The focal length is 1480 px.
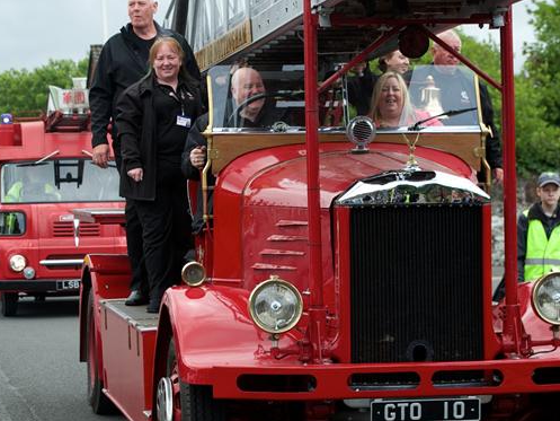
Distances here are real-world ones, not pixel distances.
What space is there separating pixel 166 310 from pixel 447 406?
5.15ft

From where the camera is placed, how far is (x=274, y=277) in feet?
22.9

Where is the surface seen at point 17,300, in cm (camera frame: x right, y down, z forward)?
(-358, 123, 2016)

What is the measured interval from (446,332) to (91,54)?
7903 millimetres

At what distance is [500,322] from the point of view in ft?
23.9

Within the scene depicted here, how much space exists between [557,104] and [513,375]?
2986 centimetres

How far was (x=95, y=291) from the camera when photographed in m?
10.3

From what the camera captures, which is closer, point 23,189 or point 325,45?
point 325,45

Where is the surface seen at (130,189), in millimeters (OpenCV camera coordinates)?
(-955, -136, 9429)

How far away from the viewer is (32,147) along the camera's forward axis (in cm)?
2028

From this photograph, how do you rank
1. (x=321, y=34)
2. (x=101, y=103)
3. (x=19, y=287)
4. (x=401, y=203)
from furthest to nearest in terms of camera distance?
(x=19, y=287) > (x=101, y=103) > (x=321, y=34) > (x=401, y=203)

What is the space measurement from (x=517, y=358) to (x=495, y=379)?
20cm

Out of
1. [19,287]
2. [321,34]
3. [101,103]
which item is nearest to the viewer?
[321,34]

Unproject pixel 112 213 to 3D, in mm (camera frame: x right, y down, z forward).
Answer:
(-1280, 26, 11277)

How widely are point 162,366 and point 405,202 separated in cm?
170

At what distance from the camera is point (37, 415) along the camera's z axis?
10584 mm

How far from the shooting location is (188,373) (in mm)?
6839

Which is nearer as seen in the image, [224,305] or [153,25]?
[224,305]

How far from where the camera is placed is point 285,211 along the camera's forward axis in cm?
764

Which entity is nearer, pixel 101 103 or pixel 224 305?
pixel 224 305

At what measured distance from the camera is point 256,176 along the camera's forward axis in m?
8.15

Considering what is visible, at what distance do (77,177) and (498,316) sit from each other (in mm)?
13639

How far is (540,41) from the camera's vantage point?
37761mm
